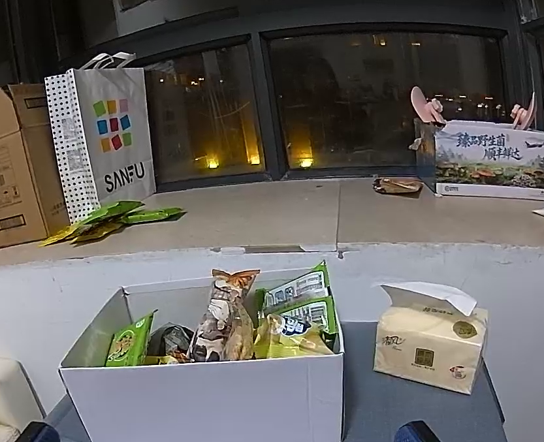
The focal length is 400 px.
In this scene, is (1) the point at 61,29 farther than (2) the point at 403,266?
Yes

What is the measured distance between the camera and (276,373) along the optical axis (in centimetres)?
33.6

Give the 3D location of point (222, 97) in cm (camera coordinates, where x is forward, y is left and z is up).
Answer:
(110.7, 13.1, 35.7)

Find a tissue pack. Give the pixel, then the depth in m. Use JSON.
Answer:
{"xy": [433, 346], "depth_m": 0.419}

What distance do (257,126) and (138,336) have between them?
790mm

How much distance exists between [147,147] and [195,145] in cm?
14.3

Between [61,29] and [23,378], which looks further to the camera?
[61,29]

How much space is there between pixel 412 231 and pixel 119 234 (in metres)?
0.56

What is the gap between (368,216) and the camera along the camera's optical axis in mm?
699

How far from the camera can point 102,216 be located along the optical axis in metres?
0.76

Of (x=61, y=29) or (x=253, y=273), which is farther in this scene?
(x=61, y=29)

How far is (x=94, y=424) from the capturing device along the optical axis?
0.36 m

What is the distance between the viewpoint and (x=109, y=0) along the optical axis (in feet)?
3.90

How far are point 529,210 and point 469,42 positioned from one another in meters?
0.52

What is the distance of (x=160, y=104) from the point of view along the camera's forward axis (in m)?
1.15

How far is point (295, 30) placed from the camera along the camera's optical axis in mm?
992

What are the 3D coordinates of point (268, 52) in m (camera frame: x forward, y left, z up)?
(1.036, -0.002, 0.465)

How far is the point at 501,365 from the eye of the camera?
1.869ft
